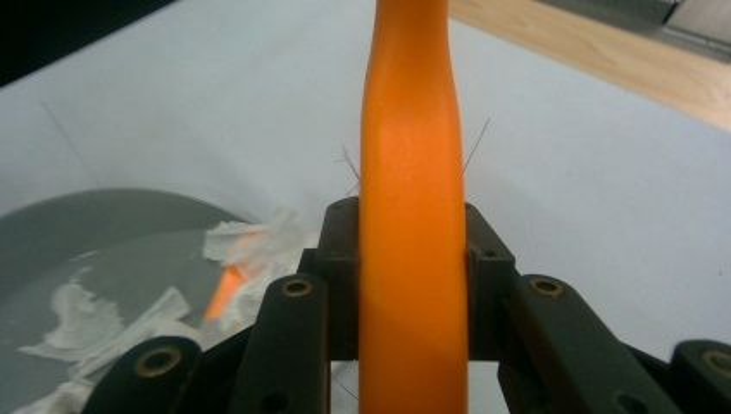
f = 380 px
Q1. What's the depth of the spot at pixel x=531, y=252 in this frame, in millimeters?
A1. 199 millimeters

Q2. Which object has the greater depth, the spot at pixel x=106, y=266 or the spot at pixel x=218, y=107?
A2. The spot at pixel x=218, y=107

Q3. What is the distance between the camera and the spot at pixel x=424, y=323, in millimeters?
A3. 76 millimeters

